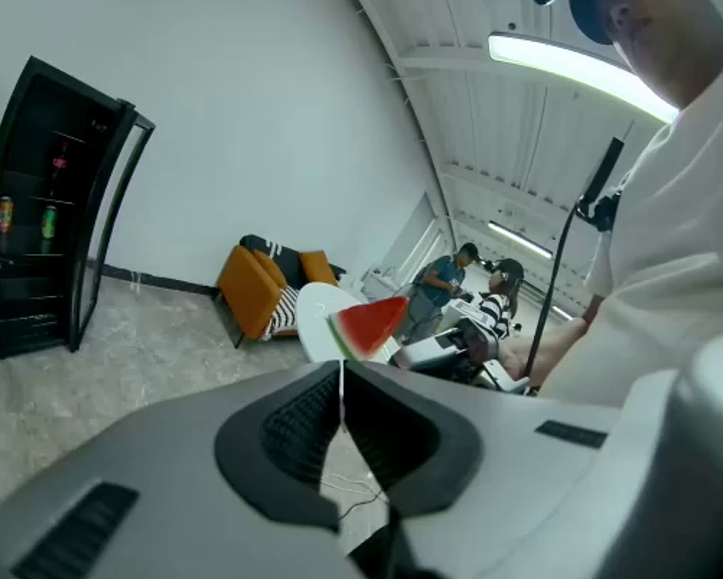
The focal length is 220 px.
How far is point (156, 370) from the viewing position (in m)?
0.784

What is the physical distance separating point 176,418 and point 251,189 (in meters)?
1.624

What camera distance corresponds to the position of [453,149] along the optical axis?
93.88 inches

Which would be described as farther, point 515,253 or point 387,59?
point 515,253

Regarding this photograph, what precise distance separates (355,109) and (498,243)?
12.154 feet

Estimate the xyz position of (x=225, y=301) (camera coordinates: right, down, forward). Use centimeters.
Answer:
(-108.7, 12.0, 158.3)

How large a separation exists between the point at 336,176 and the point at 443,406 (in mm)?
2017

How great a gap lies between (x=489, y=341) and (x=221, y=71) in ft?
5.384

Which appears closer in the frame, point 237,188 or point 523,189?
point 237,188

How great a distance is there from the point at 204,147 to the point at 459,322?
4.943 ft

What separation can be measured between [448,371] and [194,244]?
163.8cm

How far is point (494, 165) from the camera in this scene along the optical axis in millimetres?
2211

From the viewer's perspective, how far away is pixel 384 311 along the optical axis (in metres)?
0.213

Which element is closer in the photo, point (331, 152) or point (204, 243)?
point (204, 243)

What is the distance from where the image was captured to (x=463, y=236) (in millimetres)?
4584

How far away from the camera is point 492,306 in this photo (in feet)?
4.010

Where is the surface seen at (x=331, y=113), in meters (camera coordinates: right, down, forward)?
(-0.218, -1.357, 1.345)

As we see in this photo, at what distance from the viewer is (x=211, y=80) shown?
0.705m

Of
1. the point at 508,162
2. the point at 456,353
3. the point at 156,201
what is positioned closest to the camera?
the point at 456,353

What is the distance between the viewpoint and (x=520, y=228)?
313.2 cm

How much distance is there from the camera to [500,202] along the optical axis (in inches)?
113.39

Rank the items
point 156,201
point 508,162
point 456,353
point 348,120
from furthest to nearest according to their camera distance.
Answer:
point 508,162, point 348,120, point 156,201, point 456,353

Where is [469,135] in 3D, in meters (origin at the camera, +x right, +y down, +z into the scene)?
(1.269, -1.697, 1.970)
